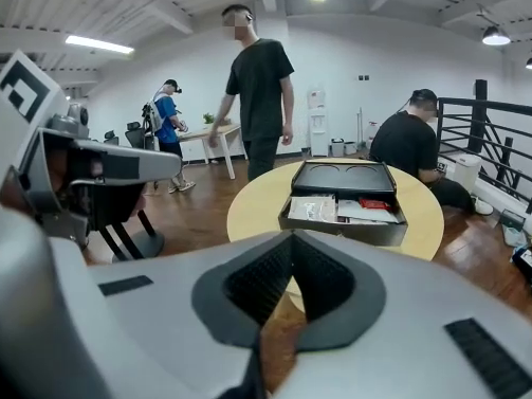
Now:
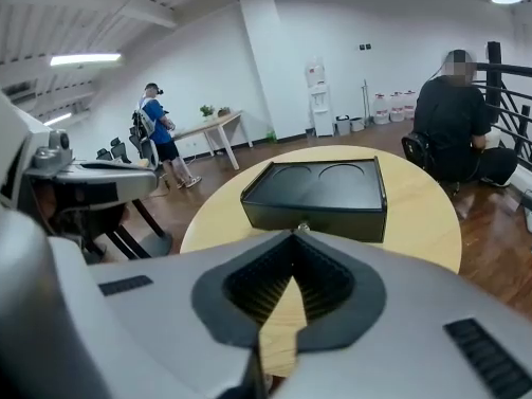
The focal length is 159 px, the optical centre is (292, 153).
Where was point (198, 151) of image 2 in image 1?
[193, 157]
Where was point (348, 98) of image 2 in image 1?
[344, 123]
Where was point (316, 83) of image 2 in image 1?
[316, 106]
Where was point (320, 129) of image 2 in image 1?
[316, 149]
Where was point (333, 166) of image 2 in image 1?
[353, 167]
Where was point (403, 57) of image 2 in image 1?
[397, 90]
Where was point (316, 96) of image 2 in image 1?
[315, 118]
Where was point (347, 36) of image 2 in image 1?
[349, 66]
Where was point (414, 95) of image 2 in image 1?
hidden
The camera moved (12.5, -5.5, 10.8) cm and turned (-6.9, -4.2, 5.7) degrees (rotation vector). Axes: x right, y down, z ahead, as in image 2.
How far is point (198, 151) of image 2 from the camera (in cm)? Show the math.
In image 1: (193, 157)
Lens distortion: too large to triangulate
Estimated depth ≈ 315.1 cm
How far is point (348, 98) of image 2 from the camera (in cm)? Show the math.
In image 1: (344, 123)
Lens distortion: small
With the camera's turn undone = (344, 123) rotated by (6.9, 4.2, -5.7) degrees = (355, 96)
Parallax in x = 355 − 348 = 7 px, too small to triangulate
Estimated depth ≈ 260.6 cm
